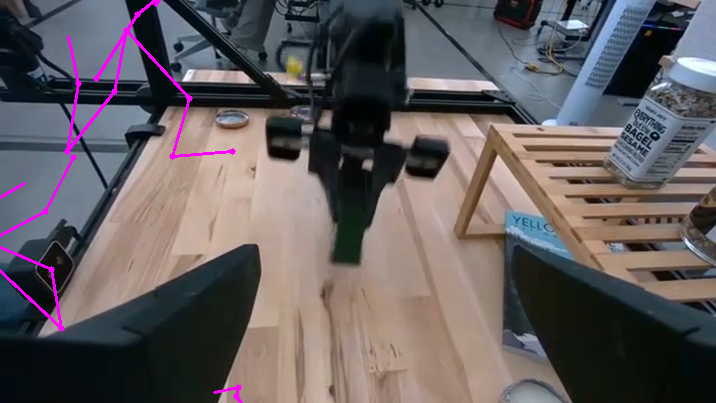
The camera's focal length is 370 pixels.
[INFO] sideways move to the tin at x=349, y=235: left by 0.7 inches
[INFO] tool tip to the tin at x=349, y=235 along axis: 8.1 inches
